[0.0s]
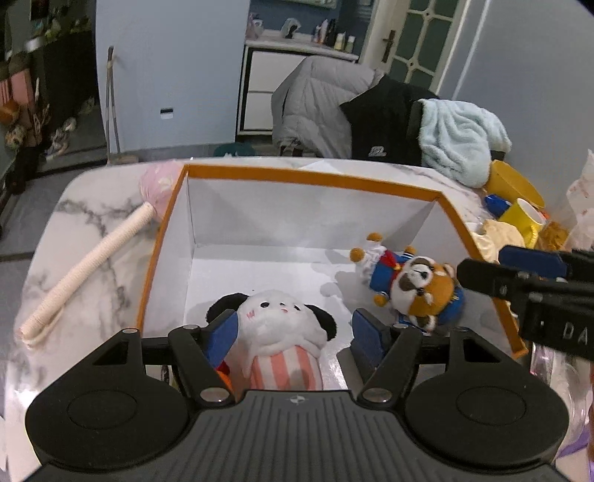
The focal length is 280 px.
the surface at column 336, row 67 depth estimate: 29.3 inches
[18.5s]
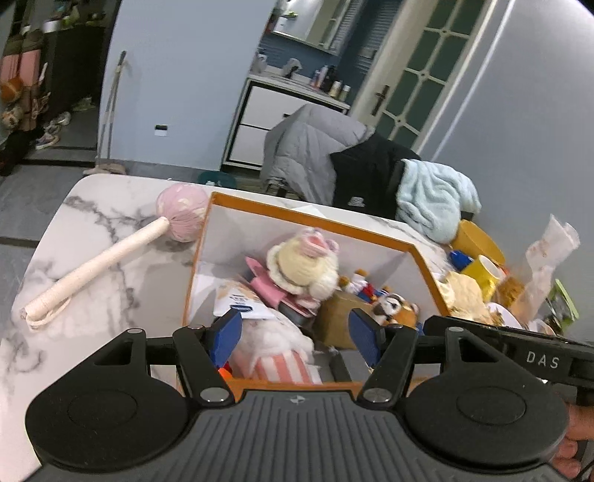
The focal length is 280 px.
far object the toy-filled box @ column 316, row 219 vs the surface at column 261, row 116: the surface at column 261, row 116
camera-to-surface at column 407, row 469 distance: 1.4 inches
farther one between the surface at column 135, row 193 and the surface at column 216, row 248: the surface at column 135, row 193
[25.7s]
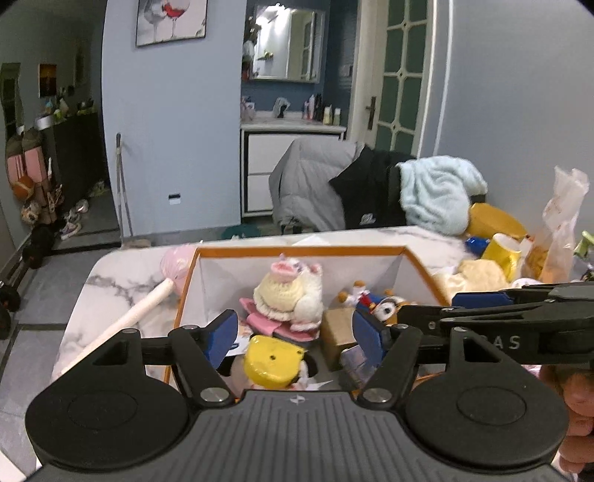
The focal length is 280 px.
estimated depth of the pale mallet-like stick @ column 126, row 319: 12.8 inches
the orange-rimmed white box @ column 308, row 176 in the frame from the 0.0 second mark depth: 10.7 inches
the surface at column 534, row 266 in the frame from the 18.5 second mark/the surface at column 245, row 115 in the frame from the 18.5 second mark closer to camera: the surface at column 534, row 266 in the frame from the 18.5 second mark
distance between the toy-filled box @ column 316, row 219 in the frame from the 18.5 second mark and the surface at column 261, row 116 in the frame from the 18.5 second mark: 65.1 inches
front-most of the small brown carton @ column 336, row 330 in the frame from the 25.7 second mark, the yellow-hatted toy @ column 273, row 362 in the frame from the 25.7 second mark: the yellow-hatted toy
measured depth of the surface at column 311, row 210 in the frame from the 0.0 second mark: 12.1 inches
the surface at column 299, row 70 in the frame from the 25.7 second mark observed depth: 84.0 inches
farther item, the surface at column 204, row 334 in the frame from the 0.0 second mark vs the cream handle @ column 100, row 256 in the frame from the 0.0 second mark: the cream handle @ column 100, row 256 in the frame from the 0.0 second mark
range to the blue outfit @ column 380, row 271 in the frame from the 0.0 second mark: 11.1 inches
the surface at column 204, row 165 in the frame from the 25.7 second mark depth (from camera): 67.1 inches
